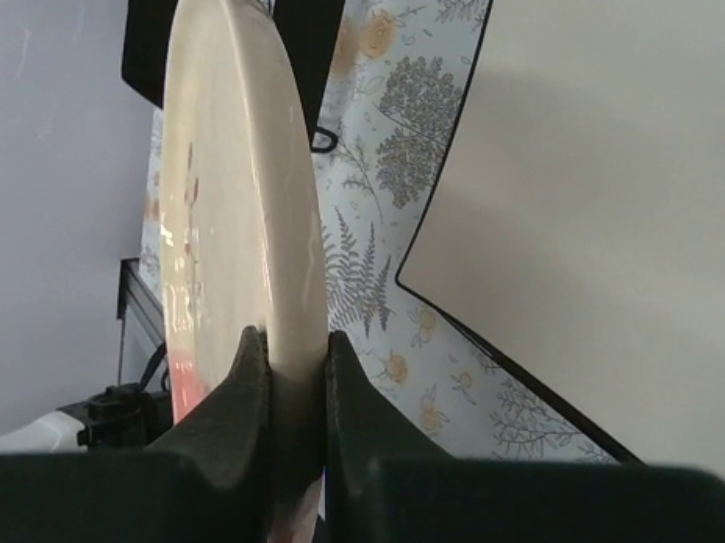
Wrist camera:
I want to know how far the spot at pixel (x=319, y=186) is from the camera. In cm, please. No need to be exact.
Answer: 45 cm
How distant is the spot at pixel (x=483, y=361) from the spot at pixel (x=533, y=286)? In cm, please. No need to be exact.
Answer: 7 cm
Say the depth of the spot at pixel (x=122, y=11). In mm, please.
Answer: 703 mm
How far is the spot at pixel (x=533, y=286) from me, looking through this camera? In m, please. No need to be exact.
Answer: 0.28 m
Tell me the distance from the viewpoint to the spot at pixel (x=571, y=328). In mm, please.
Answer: 273 mm
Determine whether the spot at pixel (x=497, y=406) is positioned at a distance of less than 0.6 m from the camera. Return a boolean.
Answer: true
